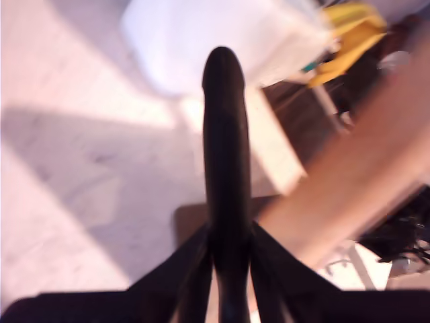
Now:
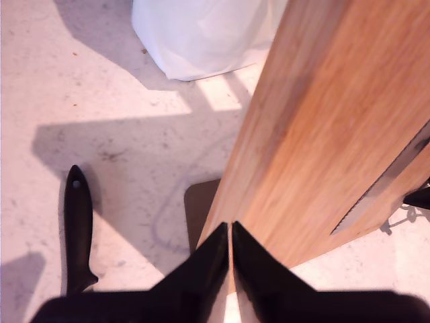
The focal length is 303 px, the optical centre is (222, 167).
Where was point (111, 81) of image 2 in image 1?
[97, 75]
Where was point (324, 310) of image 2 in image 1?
on the gripper
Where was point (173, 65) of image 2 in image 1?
[176, 74]
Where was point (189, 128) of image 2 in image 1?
[175, 142]
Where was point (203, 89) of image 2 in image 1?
[187, 106]
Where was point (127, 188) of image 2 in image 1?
[116, 199]
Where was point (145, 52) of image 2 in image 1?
[132, 54]
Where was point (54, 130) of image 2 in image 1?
[30, 116]
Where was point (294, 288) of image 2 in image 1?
on the gripper
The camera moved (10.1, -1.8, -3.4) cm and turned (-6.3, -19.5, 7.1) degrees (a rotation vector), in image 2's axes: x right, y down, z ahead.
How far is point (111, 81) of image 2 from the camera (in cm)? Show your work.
Same point in image 1: (97, 75)
Lens distortion: small
Corrected for the turn = (97, 75) rotated by (6.3, 19.5, -7.1) degrees = (192, 56)
Disparity in x = 192 − 111 = 81 px
Pixels from centre = 192 − 222 = -30 px
Depth = (focal length × move right − pixels from centre × move ahead) / disparity = (303 × 10.1 − (-30) × (-3.4)) / 81 = (3060.3 − 102) / 81 = 2958.3 / 81 = 36.5 cm
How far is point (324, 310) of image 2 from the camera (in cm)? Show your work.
Same point in image 1: it moves with the camera, so can't triangulate
Depth by eye ≈ 5.3 cm
